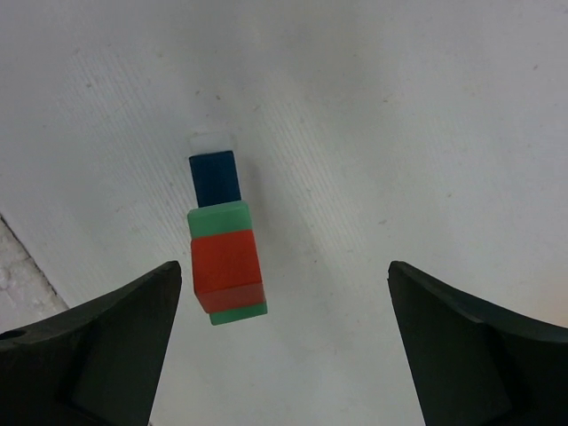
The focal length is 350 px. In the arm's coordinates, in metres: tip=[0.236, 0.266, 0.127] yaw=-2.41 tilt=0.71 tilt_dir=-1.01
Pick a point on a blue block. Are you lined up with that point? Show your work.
Blue block: pixel (214, 170)
Where the gripper would land if lowered vertically: (265, 210)
Error right in the image: about -0.036 m
Error up in the image: about 0.033 m
Image right, in the arm's axes = (cos(yaw), sin(yaw)) = (cos(-2.41), sin(-2.41)) = (-0.744, -0.668)
Image up, in the arm's axes = (-sin(yaw), cos(yaw)) = (0.668, -0.744)
Move = error right * image right + error up * image up = -0.036 * (-0.744, -0.668) + 0.033 * (0.668, -0.744) = (0.049, -0.001) m
Goal = tip + move = (0.236, 0.266) + (0.049, -0.001) = (0.285, 0.265) m
Length of the move = sqrt(0.049^2 + (-0.001)^2) = 0.049 m
Lined up (within 0.02 m)? 0.049 >= 0.02, so no
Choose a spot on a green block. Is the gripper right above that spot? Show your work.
Green block: pixel (224, 217)
Where the gripper would land if lowered vertically: (265, 210)
Error right in the image: about -0.027 m
Error up in the image: about 0.015 m
Image right, in the arm's axes = (cos(yaw), sin(yaw)) = (cos(-2.41), sin(-2.41)) = (-0.744, -0.668)
Image up, in the arm's axes = (-sin(yaw), cos(yaw)) = (0.668, -0.744)
Move = error right * image right + error up * image up = -0.027 * (-0.744, -0.668) + 0.015 * (0.668, -0.744) = (0.030, 0.007) m
Goal = tip + move = (0.236, 0.266) + (0.030, 0.007) = (0.266, 0.273) m
Length of the move = sqrt(0.030^2 + 0.007^2) = 0.031 m
Lined up (within 0.02 m)? 0.031 >= 0.02, so no
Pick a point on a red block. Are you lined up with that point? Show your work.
Red block: pixel (227, 279)
Where the gripper would land if lowered vertically: (265, 210)
Error right in the image: about -0.026 m
Error up in the image: about -0.011 m
Image right, in the arm's axes = (cos(yaw), sin(yaw)) = (cos(-2.41), sin(-2.41)) = (-0.744, -0.668)
Image up, in the arm's axes = (-sin(yaw), cos(yaw)) = (0.668, -0.744)
Move = error right * image right + error up * image up = -0.026 * (-0.744, -0.668) + (-0.011) * (0.668, -0.744) = (0.012, 0.026) m
Goal = tip + move = (0.236, 0.266) + (0.012, 0.026) = (0.248, 0.292) m
Length of the move = sqrt(0.012^2 + 0.026^2) = 0.029 m
Lined up (within 0.02 m)? 0.029 >= 0.02, so no
